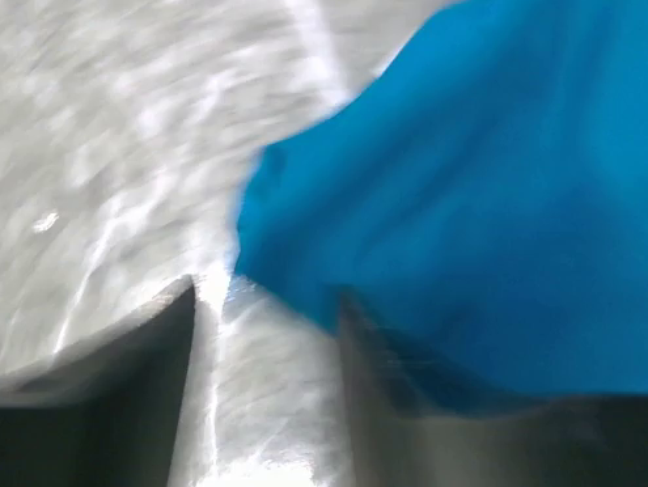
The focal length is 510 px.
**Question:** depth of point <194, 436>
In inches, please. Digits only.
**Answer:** 8.5

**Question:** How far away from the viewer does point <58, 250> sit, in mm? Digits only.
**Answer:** 229

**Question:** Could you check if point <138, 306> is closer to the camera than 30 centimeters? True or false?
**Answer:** True.

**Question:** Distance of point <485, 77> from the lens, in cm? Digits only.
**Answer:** 18.6

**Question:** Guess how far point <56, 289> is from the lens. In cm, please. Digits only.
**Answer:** 22.8

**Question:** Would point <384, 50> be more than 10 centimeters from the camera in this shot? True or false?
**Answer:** True.

